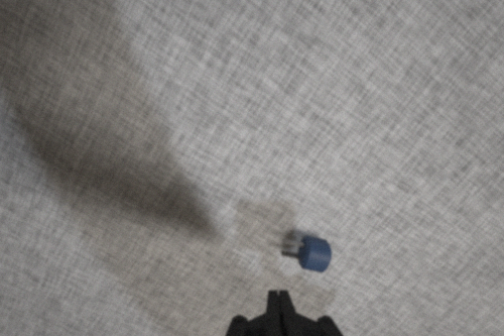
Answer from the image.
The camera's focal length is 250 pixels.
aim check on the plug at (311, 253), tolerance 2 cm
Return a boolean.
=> False
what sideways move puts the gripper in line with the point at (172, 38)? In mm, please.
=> Left 76 mm
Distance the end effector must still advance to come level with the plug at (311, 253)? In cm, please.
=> 5 cm
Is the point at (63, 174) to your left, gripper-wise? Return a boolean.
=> True
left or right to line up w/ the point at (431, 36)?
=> Right
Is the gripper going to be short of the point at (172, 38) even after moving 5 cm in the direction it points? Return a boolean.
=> False
